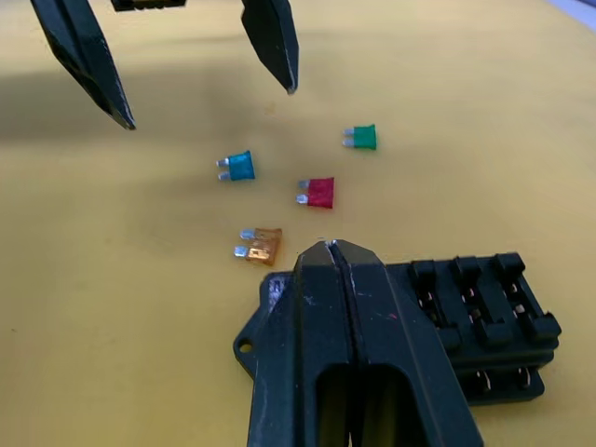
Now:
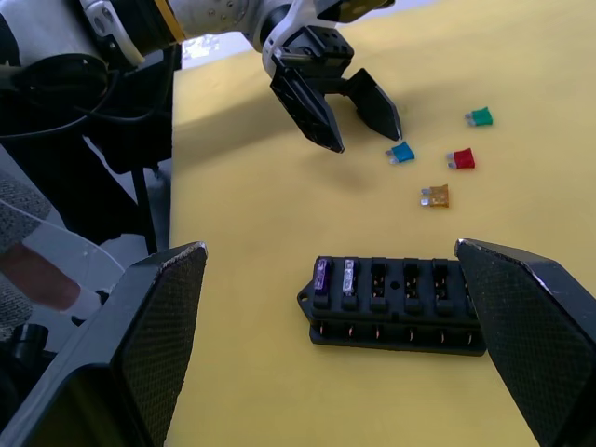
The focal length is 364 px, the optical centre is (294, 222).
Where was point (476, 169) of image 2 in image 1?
[332, 211]
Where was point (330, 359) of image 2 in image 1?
out of view
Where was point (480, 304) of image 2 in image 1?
on the gripper
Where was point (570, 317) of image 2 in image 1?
on the gripper
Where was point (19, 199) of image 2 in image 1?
out of view
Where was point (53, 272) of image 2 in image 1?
out of view
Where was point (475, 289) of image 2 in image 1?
on the gripper
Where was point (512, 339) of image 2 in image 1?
on the gripper
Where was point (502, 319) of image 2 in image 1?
on the gripper
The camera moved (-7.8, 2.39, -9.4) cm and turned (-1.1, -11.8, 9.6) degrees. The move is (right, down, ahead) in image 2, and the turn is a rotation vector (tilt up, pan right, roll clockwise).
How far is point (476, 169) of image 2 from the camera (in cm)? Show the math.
Match in image 1: (332, 211)
Lens distortion: small
With the camera's turn undone = (332, 211) rotated by (1.1, 11.8, -9.6) degrees = (407, 190)
Shift in x = 407 - 476 = -69 px
Pixels from centre = 407 - 294 = 113 px
Depth = (focal length × move right - pixels from centre × move ahead) / shift = (364 × (-7.8) - 113 × (-9.4)) / (-69) = (-2839.2 - (-1062.2)) / (-69) = -1777 / (-69) = 25.8 cm
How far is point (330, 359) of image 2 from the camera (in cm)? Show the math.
Match in image 1: out of view, so can't triangulate
Estimated depth ≈ 20.1 cm
